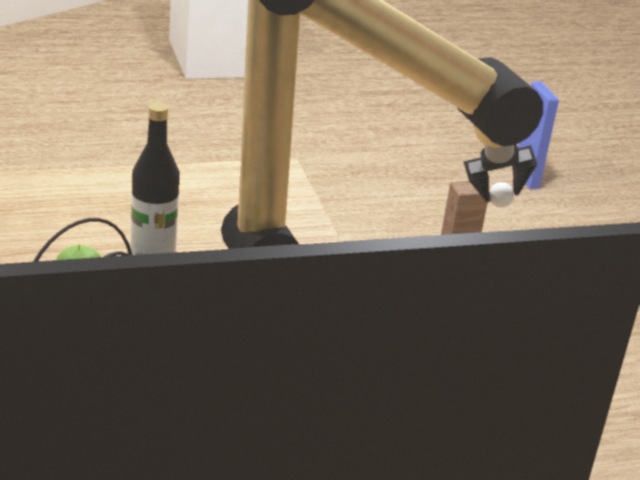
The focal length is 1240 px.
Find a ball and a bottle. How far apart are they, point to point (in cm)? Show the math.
Ball: pixel (501, 195), depth: about 208.0 cm
Bottle: pixel (155, 190), depth: about 192.8 cm
Difference in the image plane: about 56.1 cm
Depth difference = 208.0 - 192.8 = 15.2 cm
Total distance = sqrt(difference in the image plane^2 + depth difference^2) = sqrt(56.1^2 + 15.2^2) = 58.1 cm
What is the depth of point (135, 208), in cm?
195.9
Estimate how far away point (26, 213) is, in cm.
216.3
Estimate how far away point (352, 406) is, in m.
1.232
